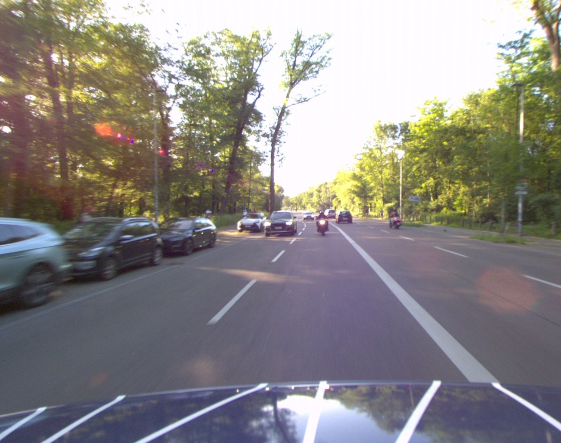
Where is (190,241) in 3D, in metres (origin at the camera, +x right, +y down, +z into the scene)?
(-3.42, 0.79, 14.03)

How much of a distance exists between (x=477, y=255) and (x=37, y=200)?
85.0 feet

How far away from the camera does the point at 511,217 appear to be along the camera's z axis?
88.3 ft

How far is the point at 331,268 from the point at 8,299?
22.0 ft

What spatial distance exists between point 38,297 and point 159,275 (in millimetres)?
3734

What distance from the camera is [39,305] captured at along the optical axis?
670cm

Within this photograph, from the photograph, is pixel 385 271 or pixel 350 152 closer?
pixel 385 271

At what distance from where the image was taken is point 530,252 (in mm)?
11234

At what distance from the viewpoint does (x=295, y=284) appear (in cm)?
789

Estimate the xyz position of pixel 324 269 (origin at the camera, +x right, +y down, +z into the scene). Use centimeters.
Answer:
(132, 136, 944)

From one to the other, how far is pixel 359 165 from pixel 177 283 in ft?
239

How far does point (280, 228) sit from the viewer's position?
2156cm

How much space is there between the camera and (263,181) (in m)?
52.6

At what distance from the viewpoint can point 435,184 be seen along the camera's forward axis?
1832 inches

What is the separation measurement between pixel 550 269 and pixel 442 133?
39.9 metres

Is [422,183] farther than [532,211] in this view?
Yes

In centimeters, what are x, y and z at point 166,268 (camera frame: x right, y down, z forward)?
(-361, 150, 1169)

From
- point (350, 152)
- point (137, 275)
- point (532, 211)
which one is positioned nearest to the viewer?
point (137, 275)

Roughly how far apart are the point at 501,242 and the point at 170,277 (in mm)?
13163

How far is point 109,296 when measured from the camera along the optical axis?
7.79 m

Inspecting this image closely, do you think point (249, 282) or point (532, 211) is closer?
point (249, 282)

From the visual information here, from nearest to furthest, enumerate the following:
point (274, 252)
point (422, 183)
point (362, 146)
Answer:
1. point (274, 252)
2. point (422, 183)
3. point (362, 146)

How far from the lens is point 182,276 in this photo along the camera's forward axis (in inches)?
384
